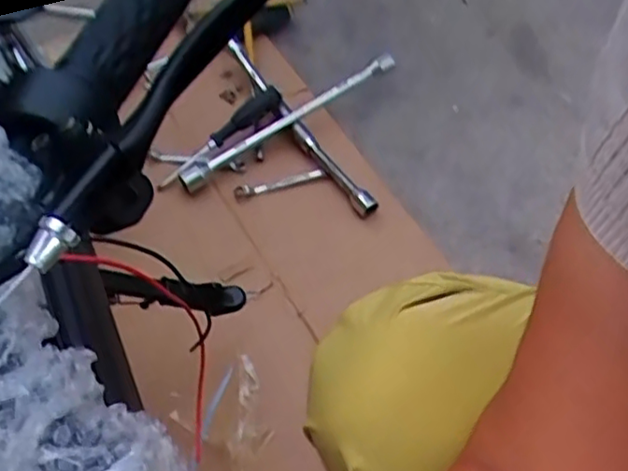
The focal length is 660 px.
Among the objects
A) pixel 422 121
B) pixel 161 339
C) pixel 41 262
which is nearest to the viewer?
pixel 41 262

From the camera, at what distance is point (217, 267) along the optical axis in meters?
0.786

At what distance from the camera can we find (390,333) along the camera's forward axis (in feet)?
1.148

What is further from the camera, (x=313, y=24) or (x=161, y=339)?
(x=313, y=24)

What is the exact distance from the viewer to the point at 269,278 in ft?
2.623

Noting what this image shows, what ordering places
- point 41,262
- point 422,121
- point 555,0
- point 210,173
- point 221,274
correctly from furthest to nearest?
1. point 555,0
2. point 422,121
3. point 210,173
4. point 221,274
5. point 41,262

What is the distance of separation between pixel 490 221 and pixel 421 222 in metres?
0.090

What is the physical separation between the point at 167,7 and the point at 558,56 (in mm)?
862

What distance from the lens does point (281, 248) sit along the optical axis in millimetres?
824

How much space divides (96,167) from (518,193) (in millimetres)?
752

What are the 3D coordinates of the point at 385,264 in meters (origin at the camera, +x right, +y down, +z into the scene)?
(0.092, 0.037, 0.841)

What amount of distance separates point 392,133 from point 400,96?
8.8cm

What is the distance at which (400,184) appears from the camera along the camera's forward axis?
0.891 metres

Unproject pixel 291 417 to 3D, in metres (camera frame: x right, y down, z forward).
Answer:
(-0.025, 0.199, 0.718)

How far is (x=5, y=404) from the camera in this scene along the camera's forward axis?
216 mm

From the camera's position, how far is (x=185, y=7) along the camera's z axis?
1.129ft

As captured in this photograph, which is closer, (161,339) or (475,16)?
(161,339)

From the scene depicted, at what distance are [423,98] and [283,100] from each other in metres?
0.228

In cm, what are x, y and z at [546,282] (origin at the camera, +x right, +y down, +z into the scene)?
(10.4, 2.1, 29.2)

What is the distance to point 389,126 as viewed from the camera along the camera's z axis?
975mm

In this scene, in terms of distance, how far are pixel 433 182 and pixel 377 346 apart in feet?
1.928

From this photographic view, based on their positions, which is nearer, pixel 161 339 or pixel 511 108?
pixel 161 339

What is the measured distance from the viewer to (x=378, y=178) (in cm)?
89.6
